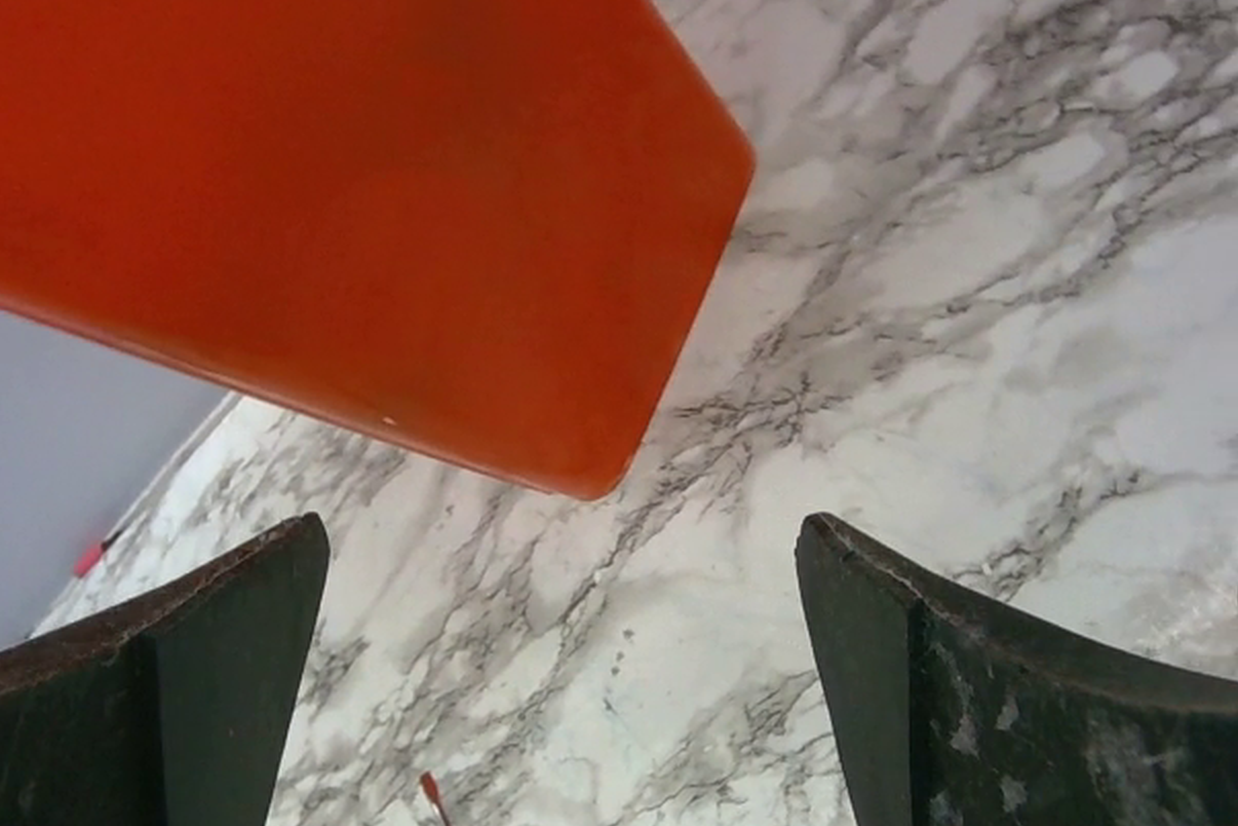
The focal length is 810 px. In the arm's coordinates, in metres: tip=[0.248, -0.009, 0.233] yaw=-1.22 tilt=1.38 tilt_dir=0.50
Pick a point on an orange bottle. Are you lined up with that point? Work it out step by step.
Orange bottle: at (407, 188)
Where the gripper would land if lowered straight down: (942, 682)
Error right in the image ≈ -0.098 m
Error up in the image ≈ 0.164 m
Image right, in the arm's axes = (cos(yaw), sin(yaw)) = (cos(-1.22), sin(-1.22)) = (0.344, -0.939)
Image up, in the arm's axes = (-sin(yaw), cos(yaw)) = (0.939, 0.344)
Move = error right × image right + error up × image up = -0.098 × (0.344, -0.939) + 0.164 × (0.939, 0.344) = (0.120, 0.148) m
Target = tip + move = (0.248, -0.009) + (0.120, 0.148) = (0.368, 0.139) m
Distance to move = √(0.120² + 0.148²) = 0.191 m
Lined up (within 0.02 m)? 0.191 ≥ 0.02, so no
